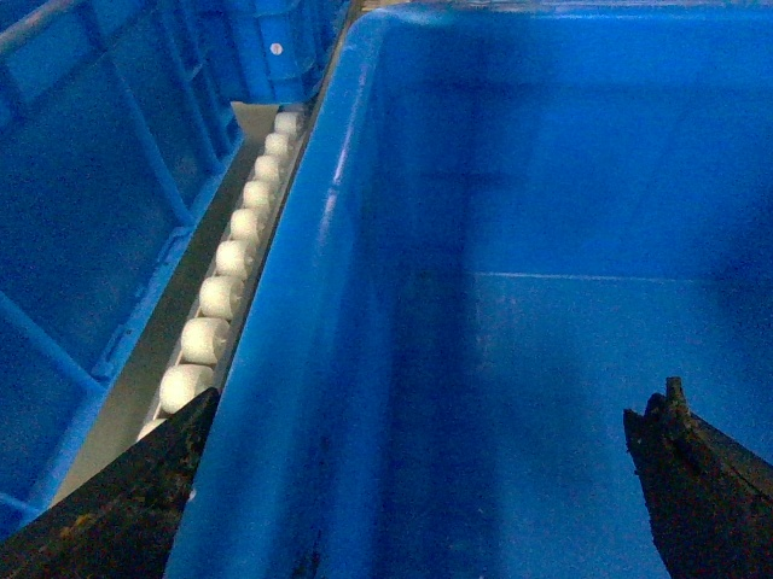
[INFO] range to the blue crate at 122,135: 11.7 inches
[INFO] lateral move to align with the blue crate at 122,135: left by 7.0 inches
